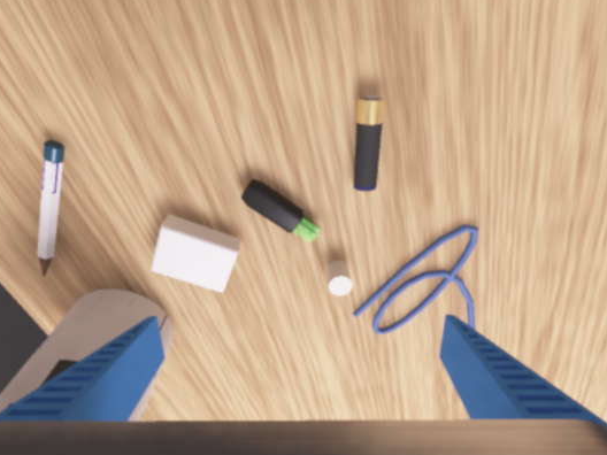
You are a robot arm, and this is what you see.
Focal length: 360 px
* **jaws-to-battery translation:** 34 millimetres right, 62 millimetres up and 100 millimetres forward.
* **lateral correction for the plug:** Left.
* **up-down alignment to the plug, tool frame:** 23 millimetres up.
